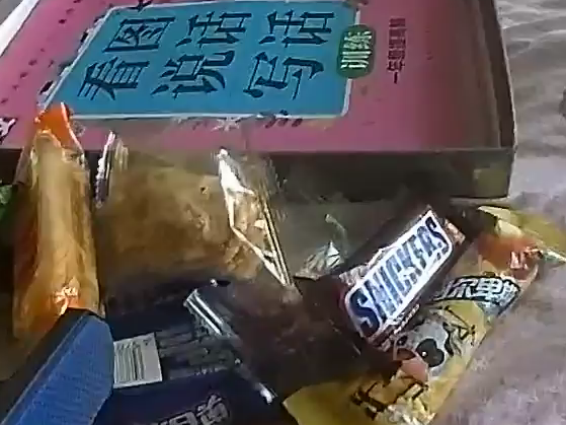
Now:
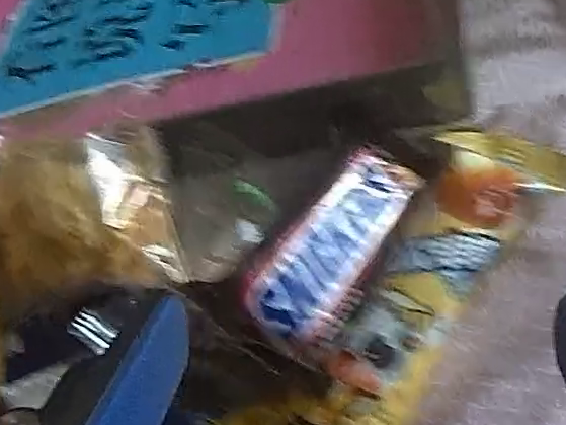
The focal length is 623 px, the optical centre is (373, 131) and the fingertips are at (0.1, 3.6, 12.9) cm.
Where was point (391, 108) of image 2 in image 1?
[450, 179]
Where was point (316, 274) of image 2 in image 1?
[391, 288]
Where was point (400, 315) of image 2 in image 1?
[448, 328]
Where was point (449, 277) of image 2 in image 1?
[485, 307]
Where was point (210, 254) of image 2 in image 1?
[305, 263]
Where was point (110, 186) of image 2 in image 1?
[232, 195]
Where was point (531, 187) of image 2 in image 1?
[546, 254]
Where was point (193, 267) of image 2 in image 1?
[291, 270]
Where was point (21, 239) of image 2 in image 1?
[136, 224]
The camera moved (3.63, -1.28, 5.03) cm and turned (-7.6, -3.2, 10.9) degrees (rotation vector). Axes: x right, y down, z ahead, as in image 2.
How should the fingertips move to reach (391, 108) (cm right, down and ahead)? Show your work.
Match in image 1: (450, 179)
Lens distortion: small
Corrected for the turn = (450, 179) rotated by (7.6, 3.2, -10.9) degrees = (485, 78)
Shift in x = 485 - 391 = 94 px
Pixels from centre = 485 - 373 = 112 px
Depth = (focal length * move right - pixels from centre * move ahead) / shift = (623 * 3.63 - 112 * 5.03) / 94 = (2261.49 - 563.36) / 94 = 1698.13 / 94 = 18.1 cm
Right of the camera = (x - centre x) * depth / focal length = (391 - 373) * 18.1 / 623 = 0.5 cm
Down from the camera = (y - centre y) * depth / focal length = (108 - 131) * 18.1 / 623 = -0.7 cm
From the fingertips = (right, down, depth) - fingertips = (0.5, -0.7, 18.1) - (0.1, 3.6, 12.9) = (0.4, -4.3, 5.2) cm
Between the fingers? no
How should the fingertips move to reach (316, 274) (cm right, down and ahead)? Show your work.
Match in image 1: (391, 288)
Lens distortion: small
Corrected for the turn = (391, 288) rotated by (7.6, 3.2, -10.9) degrees = (446, 194)
Shift in x = 446 - 316 = 130 px
Pixels from centre = 446 - 373 = 73 px
Depth = (focal length * move right - pixels from centre * move ahead) / shift = (623 * 3.63 - 73 * 5.03) / 130 = (2261.49 - 367.19) / 130 = 1894.3 / 130 = 14.6 cm
Right of the camera = (x - centre x) * depth / focal length = (316 - 373) * 14.6 / 623 = -1.3 cm
Down from the camera = (y - centre y) * depth / focal length = (274 - 131) * 14.6 / 623 = 3.4 cm
From the fingertips = (right, down, depth) - fingertips = (-1.3, 3.4, 14.6) - (0.1, 3.6, 12.9) = (-1.4, -0.2, 1.7) cm
Between the fingers? no
